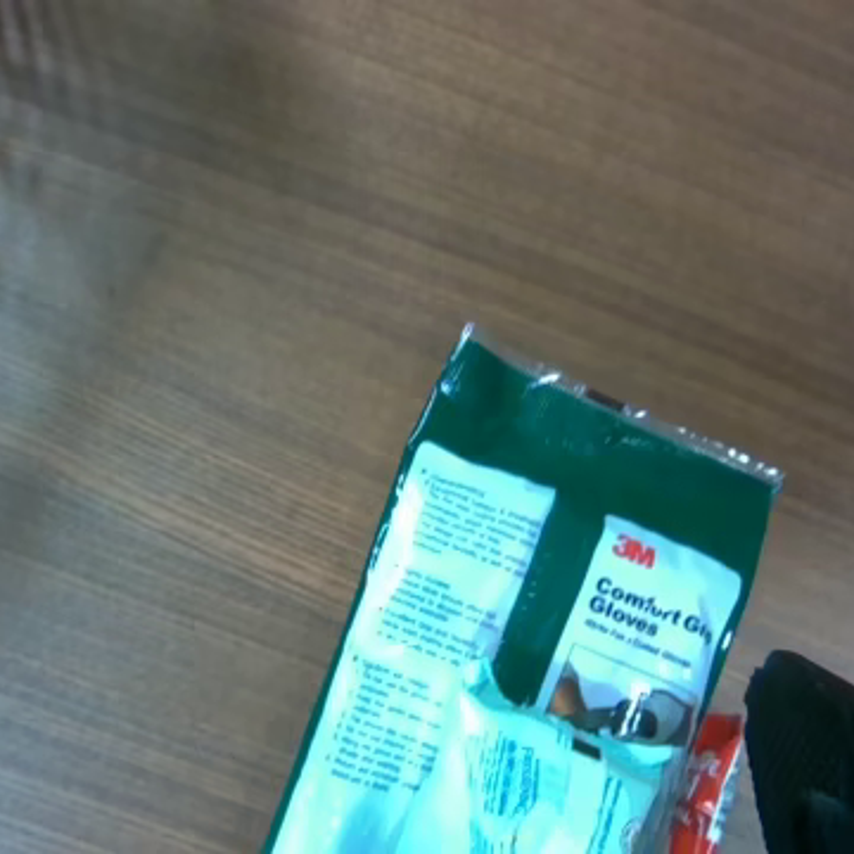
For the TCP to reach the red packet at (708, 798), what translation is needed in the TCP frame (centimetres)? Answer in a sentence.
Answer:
The three-part move needed to put the fingertips on the red packet at (708, 798) is 11.7 cm to the right, 14.4 cm down and 9.9 cm forward.
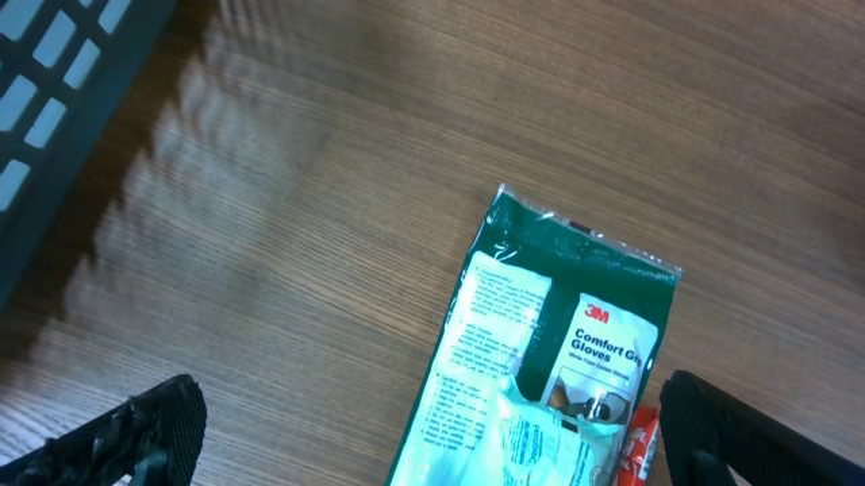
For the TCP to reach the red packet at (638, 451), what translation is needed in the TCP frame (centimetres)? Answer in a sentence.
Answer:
The three-part move needed to put the fingertips on the red packet at (638, 451) is 11.6 cm to the right, 14.2 cm down and 9.9 cm forward.
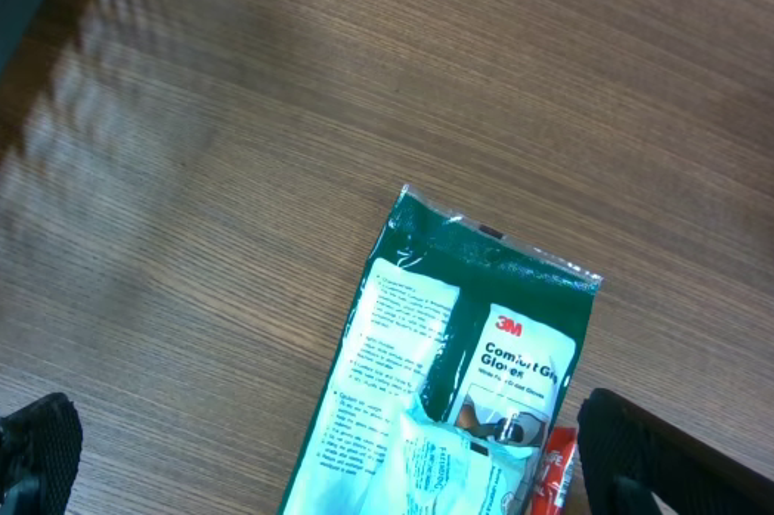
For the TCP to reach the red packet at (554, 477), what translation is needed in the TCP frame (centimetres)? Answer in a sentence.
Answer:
The three-part move needed to put the fingertips on the red packet at (554, 477) is 11.5 cm to the right, 13.8 cm down and 9.6 cm forward.
